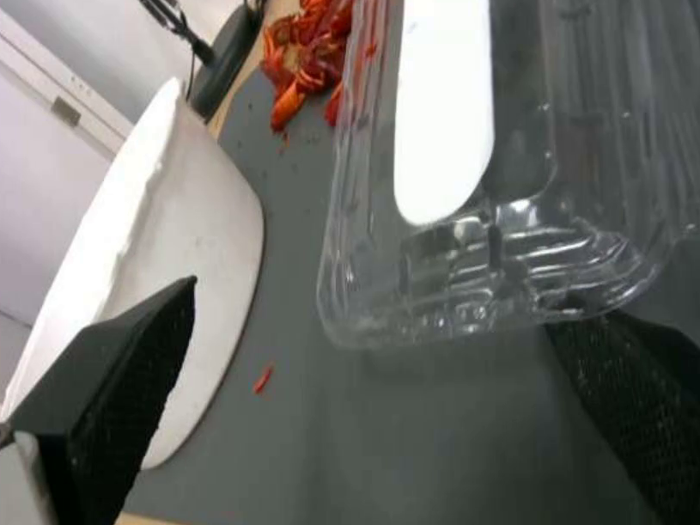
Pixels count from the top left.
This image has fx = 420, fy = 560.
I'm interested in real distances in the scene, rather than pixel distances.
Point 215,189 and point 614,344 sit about 0.229 m from each other.
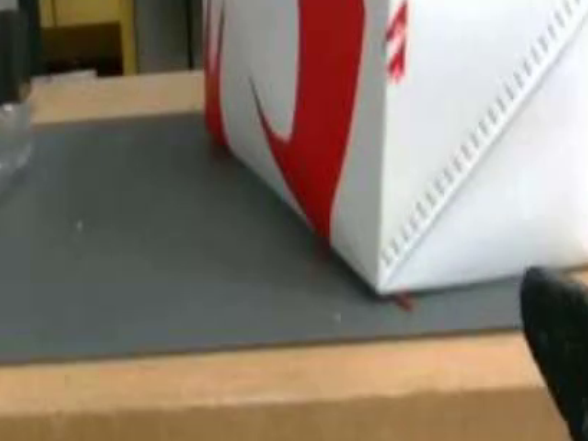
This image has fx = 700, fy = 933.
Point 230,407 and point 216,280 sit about 0.086 m from each other.
